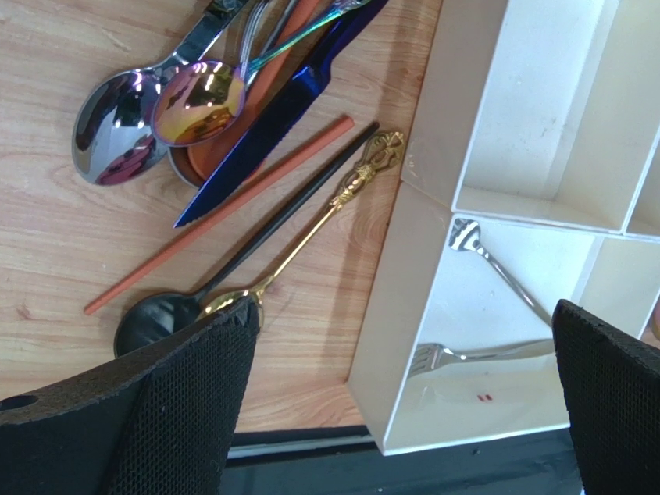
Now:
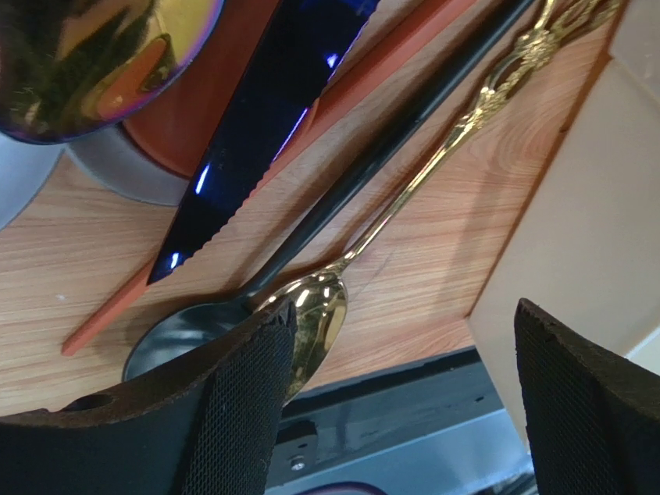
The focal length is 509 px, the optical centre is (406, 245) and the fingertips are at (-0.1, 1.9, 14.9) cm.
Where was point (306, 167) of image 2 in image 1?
[253, 211]
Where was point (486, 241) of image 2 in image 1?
[354, 302]
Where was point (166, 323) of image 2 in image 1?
[147, 308]
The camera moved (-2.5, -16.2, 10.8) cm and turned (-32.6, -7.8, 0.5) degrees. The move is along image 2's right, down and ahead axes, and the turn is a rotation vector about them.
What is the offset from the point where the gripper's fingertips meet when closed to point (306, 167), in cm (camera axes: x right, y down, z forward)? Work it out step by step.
Same point in image 1: (253, 211)
Lens distortion: small
Without the rotation = (253, 211) rotated by (32.6, 7.8, -0.5) degrees = (300, -121)
Parallax in y = -121 - 167 = -288 px
Pixels from centre = -121 - 245 = -366 px
Depth = (focal length * move down - pixels from centre * move ahead) / parallax = (509 * (-16.2) - (-366) * 10.8) / (-288) = (-8245.8 - (-3952.8)) / (-288) = -4293 / (-288) = 14.9 cm
Right of the camera = (x - centre x) * depth / focal length = (306 - 406) * 14.9 / 509 = -2.9 cm
Down from the camera = (y - centre y) * depth / focal length = (167 - 245) * 14.9 / 509 = -2.3 cm
From the fingertips = (right, down, depth) - fingertips = (-2.9, -2.3, 14.9) - (-0.1, 1.9, 14.9) = (-2.8, -4.2, 0.0) cm
If I closed now, would that point be between the fingertips? no
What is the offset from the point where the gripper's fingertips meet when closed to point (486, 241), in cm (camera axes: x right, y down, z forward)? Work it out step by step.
Same point in image 1: (354, 302)
Lens distortion: small
Without the rotation = (354, 302) rotated by (32.6, 7.8, -0.5) degrees = (423, -5)
Parallax in y = -5 - 241 = -246 px
Pixels from centre = -5 - 245 = -250 px
Depth = (focal length * move down - pixels from centre * move ahead) / parallax = (509 * (-16.2) - (-250) * 10.8) / (-246) = (-8245.8 - (-2700)) / (-246) = -5545.8 / (-246) = 22.5 cm
Right of the camera = (x - centre x) * depth / focal length = (486 - 406) * 22.5 / 509 = 3.5 cm
Down from the camera = (y - centre y) * depth / focal length = (241 - 245) * 22.5 / 509 = -0.2 cm
From the fingertips = (right, down, depth) - fingertips = (3.5, -0.2, 22.5) - (-0.1, 1.9, 14.9) = (3.6, -2.1, 7.6) cm
If I closed now, would that point be between the fingertips? no
